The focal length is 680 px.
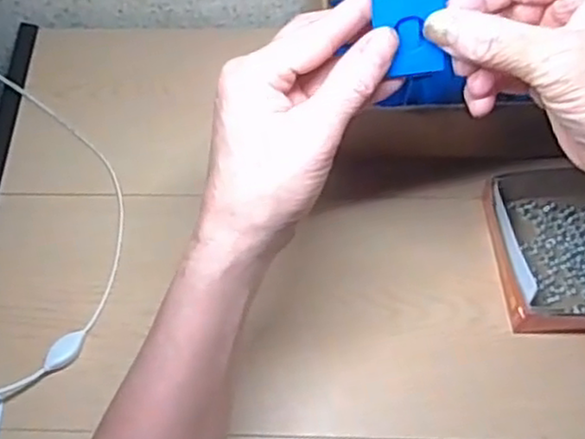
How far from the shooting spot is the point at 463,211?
21.78 inches

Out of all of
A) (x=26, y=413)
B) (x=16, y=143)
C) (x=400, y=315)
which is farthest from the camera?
(x=16, y=143)

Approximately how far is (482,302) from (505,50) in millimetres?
248

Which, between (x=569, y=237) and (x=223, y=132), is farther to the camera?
(x=569, y=237)

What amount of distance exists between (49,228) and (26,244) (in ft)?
0.07

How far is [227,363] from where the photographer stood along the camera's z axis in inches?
13.73

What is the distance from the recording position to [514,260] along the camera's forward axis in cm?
50.1

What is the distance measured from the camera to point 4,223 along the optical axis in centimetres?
54.4

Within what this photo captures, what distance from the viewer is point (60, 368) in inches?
18.78

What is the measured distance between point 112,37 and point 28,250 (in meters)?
0.24

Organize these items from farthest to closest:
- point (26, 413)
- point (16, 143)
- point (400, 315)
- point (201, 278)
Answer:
point (16, 143) > point (400, 315) > point (26, 413) > point (201, 278)

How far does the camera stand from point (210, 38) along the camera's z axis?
660 mm

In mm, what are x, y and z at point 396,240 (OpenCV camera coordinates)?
(80, 17, 539)

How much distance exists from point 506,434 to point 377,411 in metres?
0.09

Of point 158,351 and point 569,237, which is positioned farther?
point 569,237

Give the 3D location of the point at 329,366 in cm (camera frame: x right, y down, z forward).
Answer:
(2.6, 10.5, 48.8)

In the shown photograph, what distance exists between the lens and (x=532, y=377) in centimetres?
48.8

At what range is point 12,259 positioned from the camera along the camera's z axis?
1.730ft

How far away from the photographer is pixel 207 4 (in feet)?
2.16

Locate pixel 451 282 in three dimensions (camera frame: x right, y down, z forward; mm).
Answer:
(120, 48, 527)

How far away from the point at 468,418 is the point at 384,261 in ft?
0.42

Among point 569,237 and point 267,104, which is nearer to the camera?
point 267,104

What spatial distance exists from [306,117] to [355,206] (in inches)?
8.76
